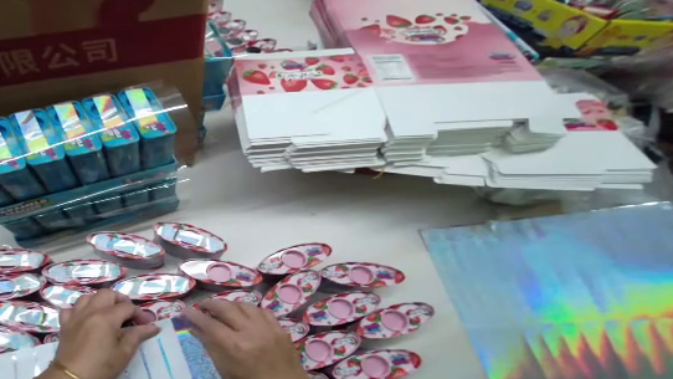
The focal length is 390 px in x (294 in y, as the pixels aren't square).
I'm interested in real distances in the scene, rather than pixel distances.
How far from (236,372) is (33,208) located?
0.940ft

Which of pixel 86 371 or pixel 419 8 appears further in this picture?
pixel 419 8

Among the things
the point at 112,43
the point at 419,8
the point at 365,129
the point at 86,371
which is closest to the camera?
the point at 86,371

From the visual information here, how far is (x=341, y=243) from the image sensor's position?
574 mm

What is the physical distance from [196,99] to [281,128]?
104 millimetres

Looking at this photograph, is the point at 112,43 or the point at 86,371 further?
the point at 112,43

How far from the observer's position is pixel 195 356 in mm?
349

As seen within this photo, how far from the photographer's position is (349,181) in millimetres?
640

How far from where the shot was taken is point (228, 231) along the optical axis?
1.713 ft

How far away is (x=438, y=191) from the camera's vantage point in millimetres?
689

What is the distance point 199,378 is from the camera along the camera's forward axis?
0.336 metres

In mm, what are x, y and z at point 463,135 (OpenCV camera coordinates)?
(122, -74, 535)

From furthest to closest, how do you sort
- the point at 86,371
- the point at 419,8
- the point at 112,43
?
the point at 419,8 > the point at 112,43 > the point at 86,371

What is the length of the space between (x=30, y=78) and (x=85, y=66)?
0.171 ft

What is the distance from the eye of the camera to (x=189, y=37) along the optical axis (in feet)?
1.167

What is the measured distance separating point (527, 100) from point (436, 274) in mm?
281

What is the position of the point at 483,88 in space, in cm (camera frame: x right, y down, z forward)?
(14.3, -14.2, 55.9)

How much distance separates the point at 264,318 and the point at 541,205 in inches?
17.99

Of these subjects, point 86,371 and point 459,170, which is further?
point 459,170

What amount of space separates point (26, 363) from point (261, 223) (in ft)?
1.190

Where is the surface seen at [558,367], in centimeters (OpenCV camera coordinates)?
(23.8, 27.8, 57.3)

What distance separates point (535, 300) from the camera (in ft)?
1.980

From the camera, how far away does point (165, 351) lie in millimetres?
337
